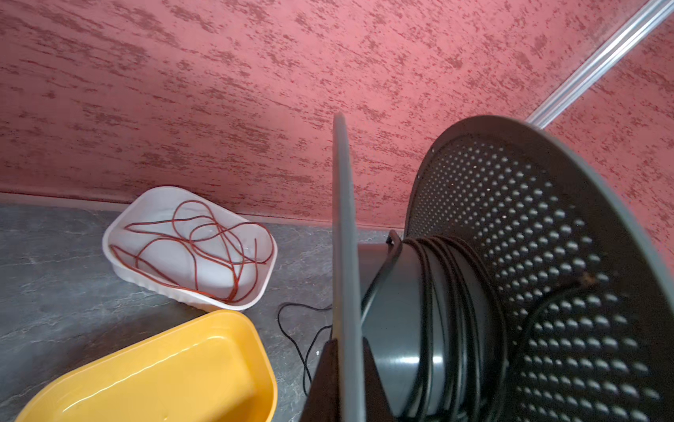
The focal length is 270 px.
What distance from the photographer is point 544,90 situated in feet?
2.001

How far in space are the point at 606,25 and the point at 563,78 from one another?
107 mm

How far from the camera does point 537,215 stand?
0.284 feet

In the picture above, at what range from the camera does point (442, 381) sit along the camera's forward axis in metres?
0.101

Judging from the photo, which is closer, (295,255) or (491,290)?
(491,290)

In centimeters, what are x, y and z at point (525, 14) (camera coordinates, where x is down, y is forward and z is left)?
(-31.5, 43.7, -32.5)

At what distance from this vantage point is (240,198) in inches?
23.32

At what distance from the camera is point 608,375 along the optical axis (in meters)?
0.067

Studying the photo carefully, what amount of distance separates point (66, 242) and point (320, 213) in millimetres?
475

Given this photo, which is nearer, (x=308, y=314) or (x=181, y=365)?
(x=181, y=365)

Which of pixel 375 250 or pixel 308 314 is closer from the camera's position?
pixel 375 250

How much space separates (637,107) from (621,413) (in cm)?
77.0

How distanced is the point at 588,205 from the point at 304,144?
48.6 centimetres

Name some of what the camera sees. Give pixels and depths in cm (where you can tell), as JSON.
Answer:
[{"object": "white tray", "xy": [110, 237], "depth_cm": 40.2}, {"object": "thin black cable", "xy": [453, 315]}, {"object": "floor", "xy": [300, 335], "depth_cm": 52.1}, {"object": "empty yellow tray", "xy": [153, 381], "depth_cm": 37.8}, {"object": "tangled red wire", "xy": [198, 245]}]

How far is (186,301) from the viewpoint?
438 mm

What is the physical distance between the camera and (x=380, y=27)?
0.387 meters

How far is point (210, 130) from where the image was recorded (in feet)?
1.462

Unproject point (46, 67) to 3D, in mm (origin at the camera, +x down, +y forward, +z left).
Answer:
(-163, 327, 349)
